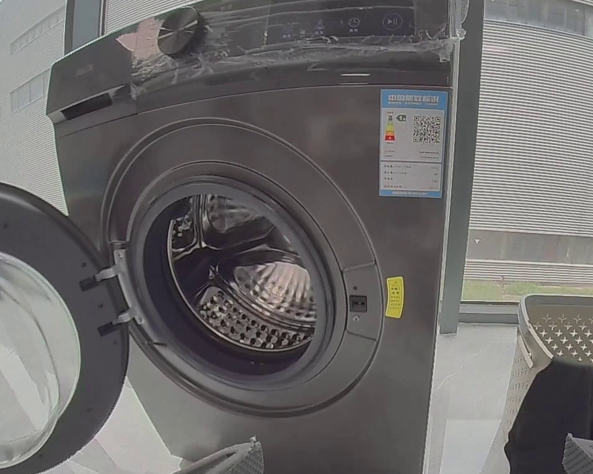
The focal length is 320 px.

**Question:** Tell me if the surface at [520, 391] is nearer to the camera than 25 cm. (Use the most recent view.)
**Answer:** nope

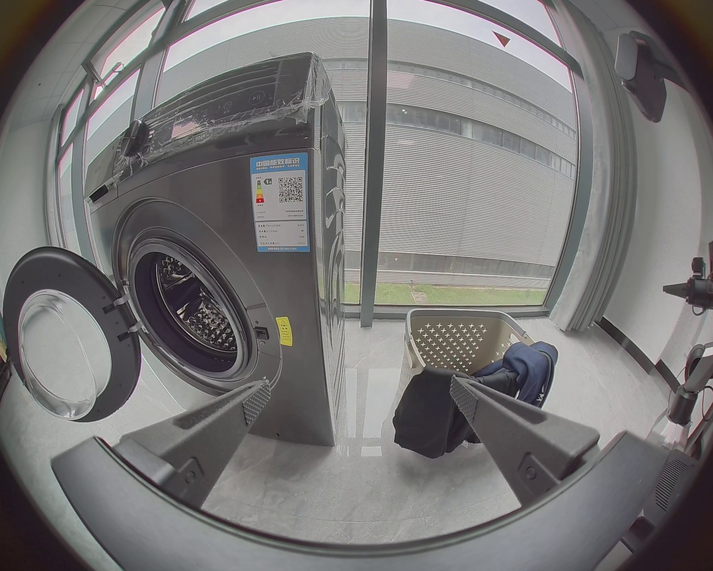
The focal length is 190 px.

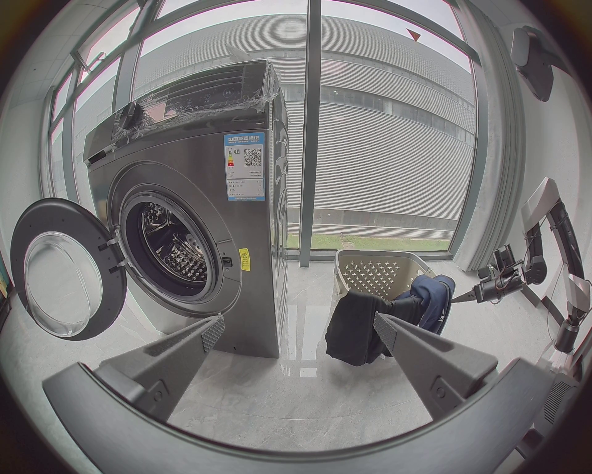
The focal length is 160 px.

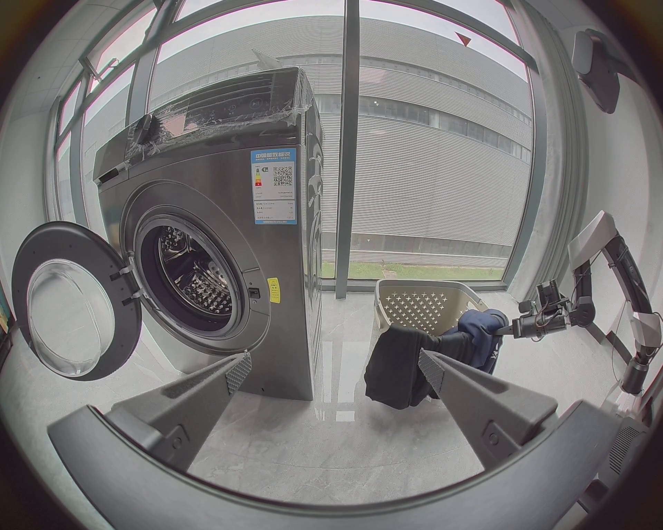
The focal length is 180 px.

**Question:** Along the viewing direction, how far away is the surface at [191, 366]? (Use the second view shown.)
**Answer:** around 35.2 cm

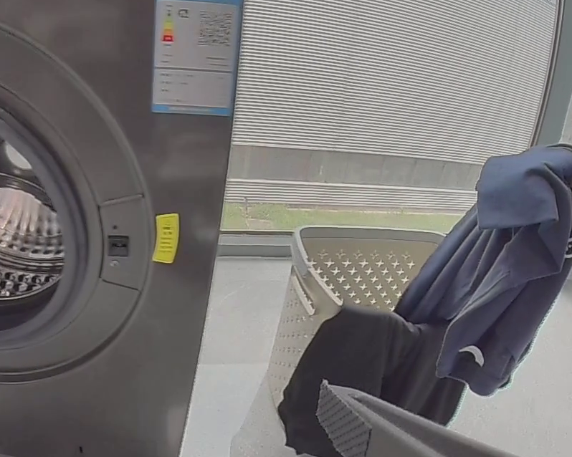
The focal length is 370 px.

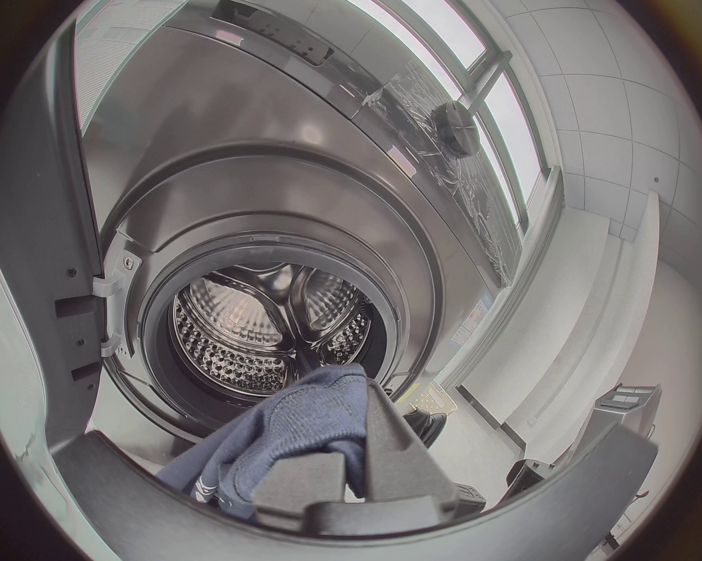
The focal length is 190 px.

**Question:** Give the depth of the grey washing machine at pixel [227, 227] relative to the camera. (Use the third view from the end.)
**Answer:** around 26.8 cm

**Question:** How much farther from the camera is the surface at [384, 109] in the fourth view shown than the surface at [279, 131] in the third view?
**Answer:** 45.9 cm

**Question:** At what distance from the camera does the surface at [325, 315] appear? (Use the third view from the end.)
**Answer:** around 95.3 cm

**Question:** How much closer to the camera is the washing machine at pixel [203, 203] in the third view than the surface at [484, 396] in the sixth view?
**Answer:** 128.8 cm

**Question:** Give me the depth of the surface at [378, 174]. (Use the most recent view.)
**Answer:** around 14.5 cm

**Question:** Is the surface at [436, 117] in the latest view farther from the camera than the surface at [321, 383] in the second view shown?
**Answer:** nope

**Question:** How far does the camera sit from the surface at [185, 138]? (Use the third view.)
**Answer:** around 21.2 cm

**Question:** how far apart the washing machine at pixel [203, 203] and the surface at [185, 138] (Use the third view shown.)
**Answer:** around 12.0 cm

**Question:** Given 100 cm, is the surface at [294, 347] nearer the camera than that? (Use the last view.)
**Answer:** yep

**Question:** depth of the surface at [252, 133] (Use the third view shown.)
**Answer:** around 21.2 cm

